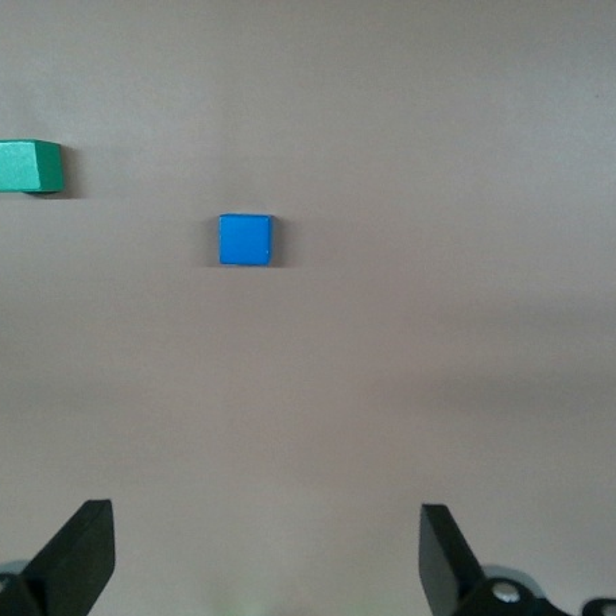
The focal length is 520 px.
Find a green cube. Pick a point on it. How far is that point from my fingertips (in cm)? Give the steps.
Where the fingertips would meet: at (272, 515), depth: about 16.4 cm
Green cube: at (24, 167), depth: about 50.8 cm
Forward = object depth - fingertip depth = 50.8 - 16.4 = 34.4 cm
Right of the fingertips: about -26.6 cm
Down from the fingertips: about -21.5 cm
Total distance = sqrt(forward^2 + right^2 + down^2) = sqrt(34.4^2 + (-26.6)^2 + (-21.5)^2) = 48.5 cm
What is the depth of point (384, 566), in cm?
67.2
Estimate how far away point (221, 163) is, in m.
0.553
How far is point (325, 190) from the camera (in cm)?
55.8
